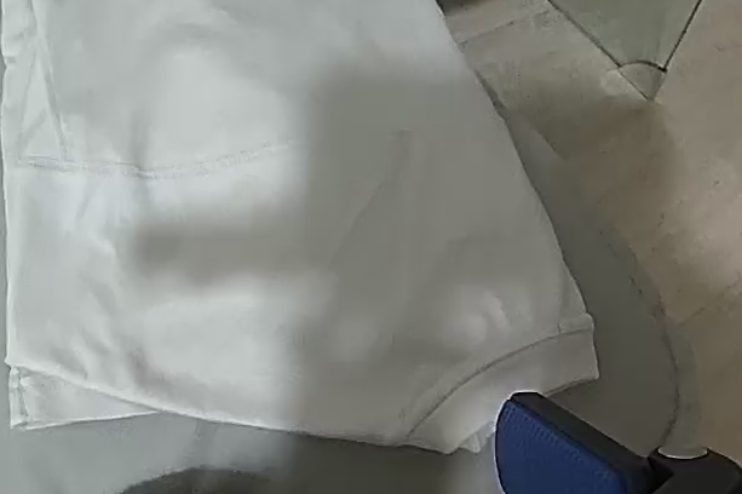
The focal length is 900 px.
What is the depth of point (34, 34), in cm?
41.1
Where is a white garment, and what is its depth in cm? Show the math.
Position in the image: (276, 213)
Endpoints: (5, 191), (524, 174)
Apparent size = sqrt((524 - 5)**2 + (191 - 174)**2) = 519 px
Real size ~ 22.1 cm
Distance from the camera = focal length * real size / apparent size = 900 * 22.1 / 519 = 38.3 cm
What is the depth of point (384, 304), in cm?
33.3
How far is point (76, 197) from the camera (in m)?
0.369
